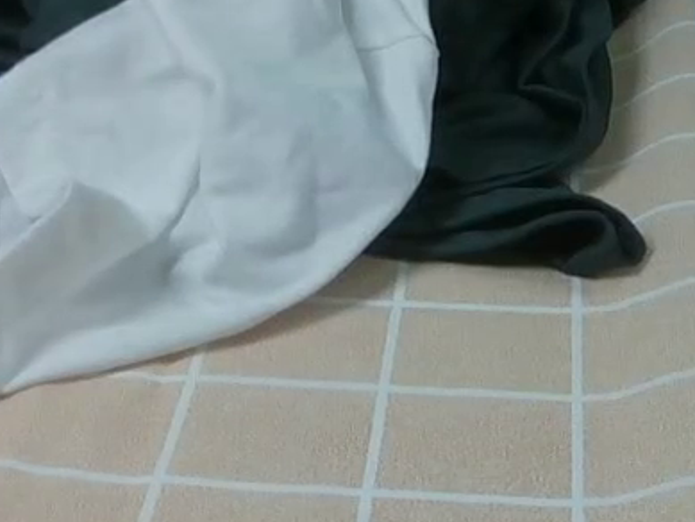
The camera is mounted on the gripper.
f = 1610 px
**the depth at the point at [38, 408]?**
about 389 mm

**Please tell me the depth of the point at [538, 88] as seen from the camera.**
about 499 mm

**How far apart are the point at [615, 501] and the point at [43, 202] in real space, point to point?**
about 168 mm

